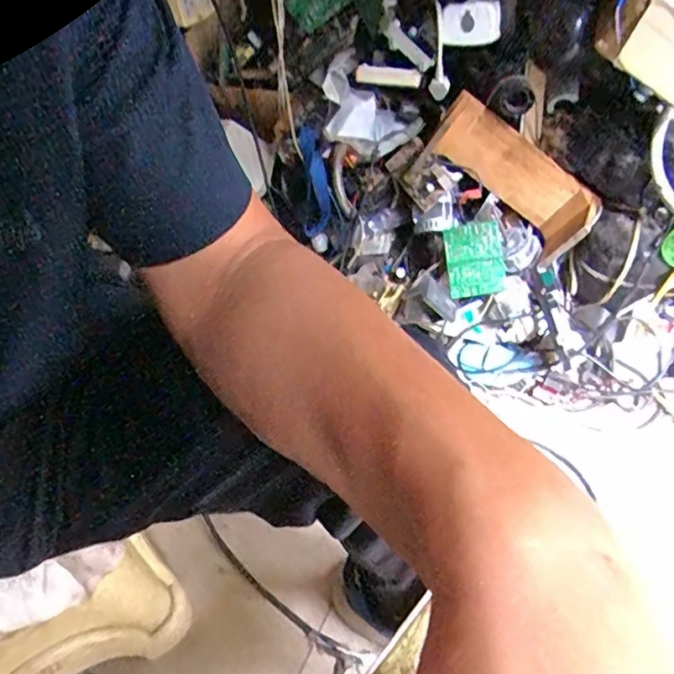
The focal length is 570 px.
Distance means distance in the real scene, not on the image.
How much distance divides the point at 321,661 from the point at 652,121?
0.911 m

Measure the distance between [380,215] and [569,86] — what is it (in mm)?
388

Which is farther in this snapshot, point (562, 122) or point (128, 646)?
point (562, 122)

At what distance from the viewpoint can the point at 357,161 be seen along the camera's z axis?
1.030 metres

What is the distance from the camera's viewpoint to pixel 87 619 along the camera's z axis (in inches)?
24.86

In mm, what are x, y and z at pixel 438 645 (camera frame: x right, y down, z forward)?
(22, 67, 121)

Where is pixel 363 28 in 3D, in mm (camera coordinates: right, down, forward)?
(43, -504, 947)

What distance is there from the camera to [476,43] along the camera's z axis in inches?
35.16

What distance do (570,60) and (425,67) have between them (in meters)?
0.233

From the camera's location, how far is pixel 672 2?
2.489 ft

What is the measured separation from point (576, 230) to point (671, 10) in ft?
1.100

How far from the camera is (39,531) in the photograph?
0.458 metres

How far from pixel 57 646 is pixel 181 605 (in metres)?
0.160

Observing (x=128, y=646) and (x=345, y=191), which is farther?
(x=345, y=191)

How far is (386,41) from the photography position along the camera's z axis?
0.908 m

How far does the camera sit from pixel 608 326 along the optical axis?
0.953 metres

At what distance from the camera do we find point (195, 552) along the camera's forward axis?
804mm

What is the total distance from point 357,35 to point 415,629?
3.072ft

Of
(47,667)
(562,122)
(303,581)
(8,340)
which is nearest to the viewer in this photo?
(8,340)

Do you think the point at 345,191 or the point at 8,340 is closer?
the point at 8,340

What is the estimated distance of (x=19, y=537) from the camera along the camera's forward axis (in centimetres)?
46.1

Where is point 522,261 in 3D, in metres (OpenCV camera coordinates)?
(0.329, -0.133, 1.005)

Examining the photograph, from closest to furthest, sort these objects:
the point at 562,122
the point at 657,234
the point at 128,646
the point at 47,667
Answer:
the point at 47,667, the point at 128,646, the point at 657,234, the point at 562,122
